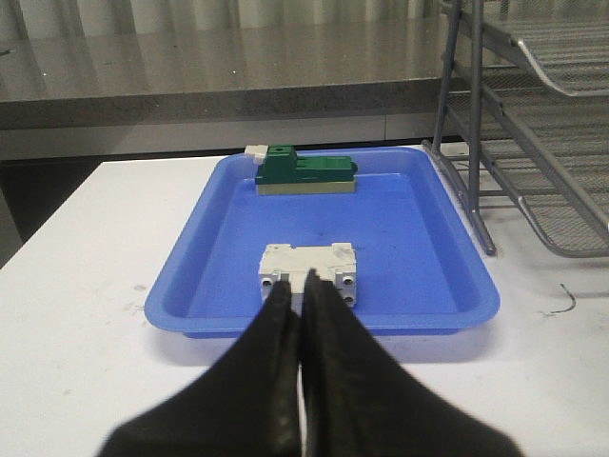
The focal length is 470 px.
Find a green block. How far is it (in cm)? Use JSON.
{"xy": [305, 174], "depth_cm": 54.4}
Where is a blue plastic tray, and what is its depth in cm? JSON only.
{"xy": [458, 295], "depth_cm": 36.8}
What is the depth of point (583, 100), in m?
0.341
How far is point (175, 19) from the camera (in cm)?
117.6
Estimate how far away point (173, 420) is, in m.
0.061
